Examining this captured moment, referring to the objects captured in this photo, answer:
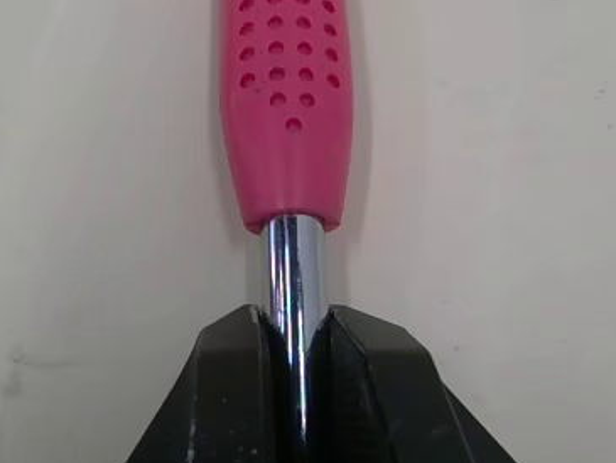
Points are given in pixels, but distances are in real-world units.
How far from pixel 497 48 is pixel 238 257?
6.0cm

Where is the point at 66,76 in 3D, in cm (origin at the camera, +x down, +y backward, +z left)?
(-2.7, -11.6, 4.3)

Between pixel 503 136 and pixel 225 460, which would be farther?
pixel 503 136

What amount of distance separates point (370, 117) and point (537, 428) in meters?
0.06

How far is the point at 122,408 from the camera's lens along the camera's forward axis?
0.313ft

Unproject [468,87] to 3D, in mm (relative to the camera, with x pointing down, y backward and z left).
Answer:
(-25, -119, -27)

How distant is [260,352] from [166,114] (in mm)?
53

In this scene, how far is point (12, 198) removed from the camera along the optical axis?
106mm

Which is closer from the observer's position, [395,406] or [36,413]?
[395,406]

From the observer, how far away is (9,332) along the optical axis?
0.10 meters

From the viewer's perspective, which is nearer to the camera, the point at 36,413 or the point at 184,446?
the point at 184,446

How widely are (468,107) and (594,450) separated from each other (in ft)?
0.19

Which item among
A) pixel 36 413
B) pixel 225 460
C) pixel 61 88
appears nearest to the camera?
pixel 225 460

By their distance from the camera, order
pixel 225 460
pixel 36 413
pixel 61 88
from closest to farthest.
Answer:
1. pixel 225 460
2. pixel 36 413
3. pixel 61 88

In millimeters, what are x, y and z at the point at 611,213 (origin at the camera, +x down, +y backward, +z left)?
(-3, -112, -49)

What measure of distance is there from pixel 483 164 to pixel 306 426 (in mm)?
54

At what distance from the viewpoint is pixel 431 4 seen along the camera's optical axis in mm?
125

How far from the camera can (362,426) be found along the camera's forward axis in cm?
7.2

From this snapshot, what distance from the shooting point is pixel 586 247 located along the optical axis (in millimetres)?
109

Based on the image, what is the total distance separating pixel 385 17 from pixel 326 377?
0.07 m

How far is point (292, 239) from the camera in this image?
10.0cm

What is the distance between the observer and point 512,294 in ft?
0.35

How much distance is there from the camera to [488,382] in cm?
10.0
